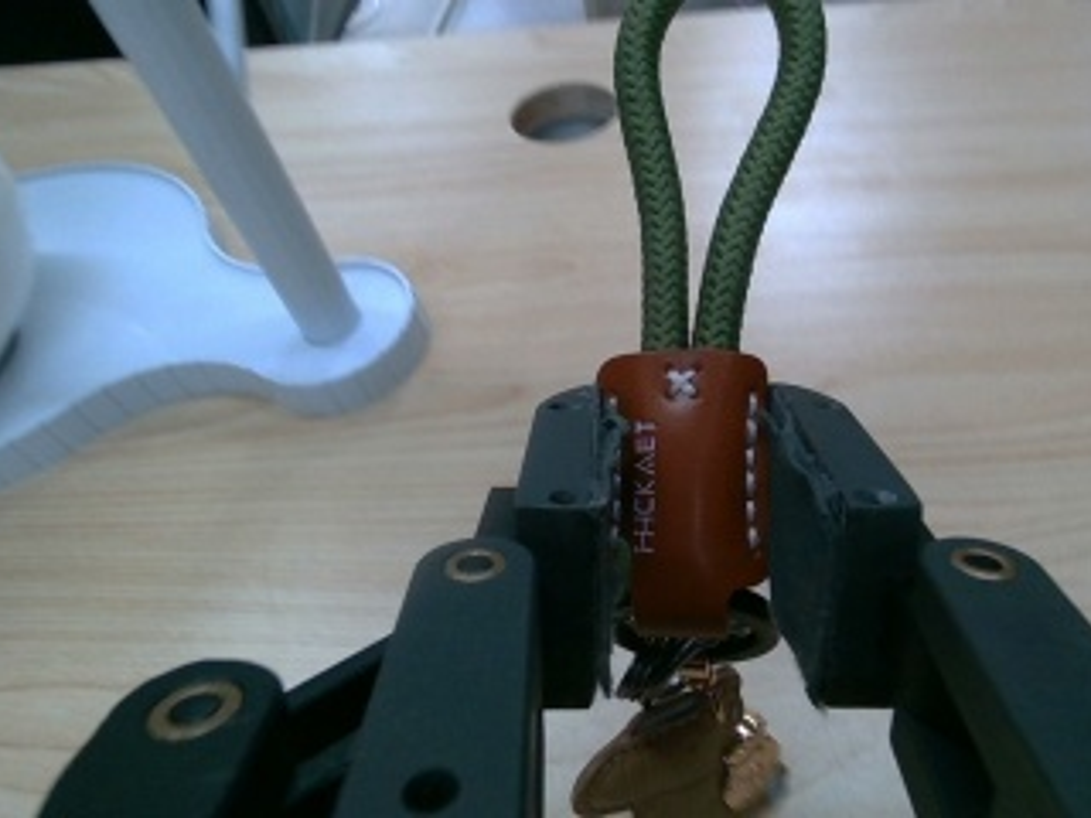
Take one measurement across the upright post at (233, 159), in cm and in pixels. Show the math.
Real span: about 2.0 cm
Edges: (206, 178), (269, 137)
Span in pixels = sqrt((269 - 206)^2 + (178 - 137)^2) = 75 px
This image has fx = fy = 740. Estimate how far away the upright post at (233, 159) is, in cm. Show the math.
Distance = focal length * real span / span in pixels = 740 * 2.0 / 75 = 19.7 cm
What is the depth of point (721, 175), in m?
0.296
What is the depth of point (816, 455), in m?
0.080
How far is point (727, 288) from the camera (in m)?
0.094
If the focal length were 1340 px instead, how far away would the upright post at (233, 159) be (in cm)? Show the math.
Distance = focal length * real span / span in pixels = 1340 * 2.0 / 75 = 35.7 cm
